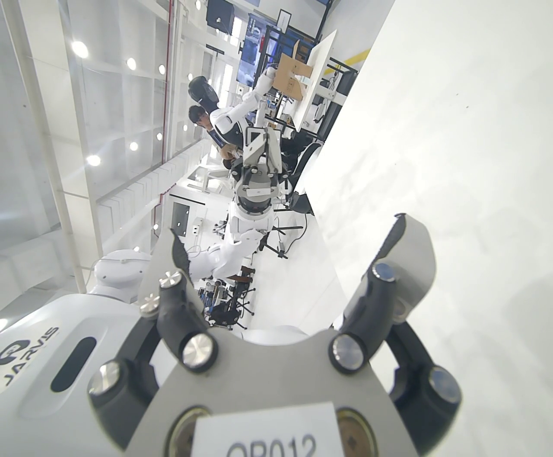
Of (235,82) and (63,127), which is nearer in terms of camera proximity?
(63,127)

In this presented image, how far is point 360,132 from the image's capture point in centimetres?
40.3

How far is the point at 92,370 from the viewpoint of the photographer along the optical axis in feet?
0.95

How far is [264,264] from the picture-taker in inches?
155.37

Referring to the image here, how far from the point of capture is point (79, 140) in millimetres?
2862

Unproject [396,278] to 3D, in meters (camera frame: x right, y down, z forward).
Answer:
(0.044, 0.023, 0.073)

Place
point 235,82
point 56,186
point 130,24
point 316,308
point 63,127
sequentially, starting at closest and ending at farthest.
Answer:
point 316,308 → point 63,127 → point 56,186 → point 130,24 → point 235,82

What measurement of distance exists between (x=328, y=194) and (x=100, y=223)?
4.88m

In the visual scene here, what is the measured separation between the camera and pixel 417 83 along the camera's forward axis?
0.29 m

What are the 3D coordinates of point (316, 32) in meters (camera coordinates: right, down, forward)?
(0.676, -3.567, 3.739)

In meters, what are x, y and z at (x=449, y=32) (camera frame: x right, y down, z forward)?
(0.222, -0.245, 0.256)

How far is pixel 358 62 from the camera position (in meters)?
2.13

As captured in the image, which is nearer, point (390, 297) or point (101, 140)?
point (390, 297)

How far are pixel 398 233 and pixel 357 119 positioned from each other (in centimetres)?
43.1

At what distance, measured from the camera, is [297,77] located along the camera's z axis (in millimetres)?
1477

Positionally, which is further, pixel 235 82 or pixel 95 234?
pixel 235 82

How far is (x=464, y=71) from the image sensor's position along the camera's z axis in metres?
0.22

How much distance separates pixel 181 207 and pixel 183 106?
270.8 cm

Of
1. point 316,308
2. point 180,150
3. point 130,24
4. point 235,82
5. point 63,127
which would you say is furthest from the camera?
point 180,150

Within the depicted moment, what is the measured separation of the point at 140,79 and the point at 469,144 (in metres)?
5.58

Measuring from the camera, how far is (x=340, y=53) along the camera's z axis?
2.74 meters

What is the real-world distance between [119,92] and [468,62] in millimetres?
5171

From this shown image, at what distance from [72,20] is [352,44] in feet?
12.79
